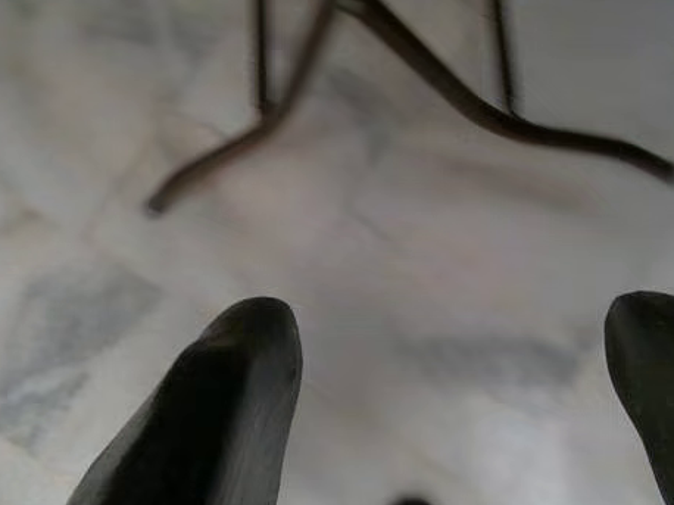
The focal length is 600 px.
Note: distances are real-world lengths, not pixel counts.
Straight-line distance, the spot at pixel (670, 351) to the spot at pixel (258, 15): 682 mm.
distance from the spot at pixel (102, 28) to the spot at pixel (197, 311) is roughly 458 mm
From the look of it, the spot at pixel (66, 351) is 756 mm from the camera.
Between the spot at pixel (102, 28) and the spot at pixel (218, 243), the one that comes first in depth is the spot at pixel (218, 243).
